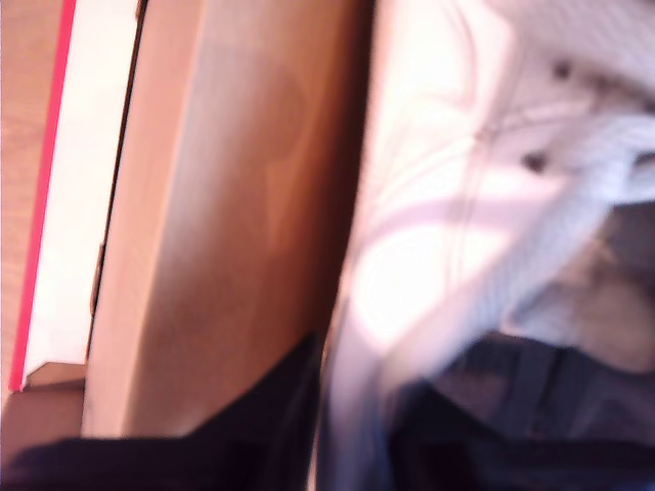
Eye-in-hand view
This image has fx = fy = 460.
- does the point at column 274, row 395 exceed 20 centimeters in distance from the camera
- no
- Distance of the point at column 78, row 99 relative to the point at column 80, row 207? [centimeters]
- 6.2 centimeters
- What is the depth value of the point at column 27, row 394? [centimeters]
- 29.7 centimeters
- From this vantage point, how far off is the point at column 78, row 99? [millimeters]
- 271 millimeters
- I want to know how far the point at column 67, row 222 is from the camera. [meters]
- 0.282 meters
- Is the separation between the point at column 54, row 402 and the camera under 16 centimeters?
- no
